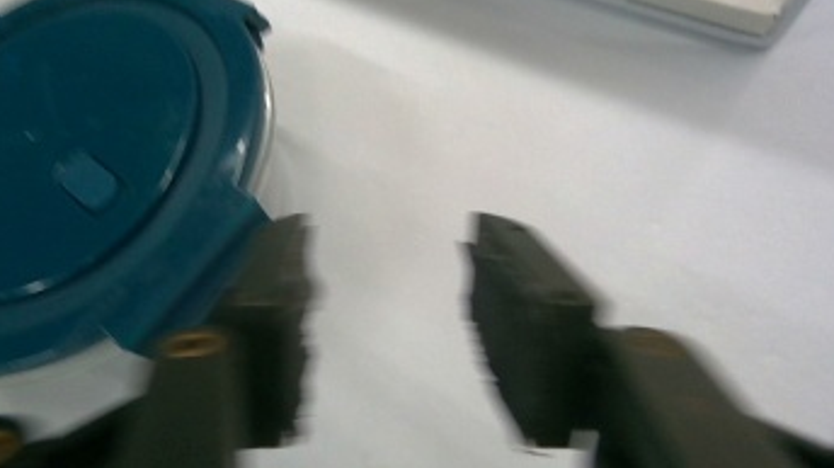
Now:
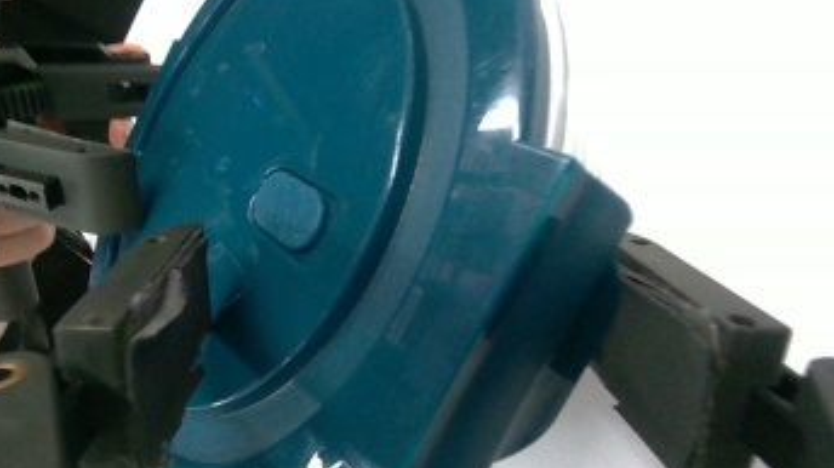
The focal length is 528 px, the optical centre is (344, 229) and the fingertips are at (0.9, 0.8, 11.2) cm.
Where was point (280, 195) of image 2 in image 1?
[83, 172]
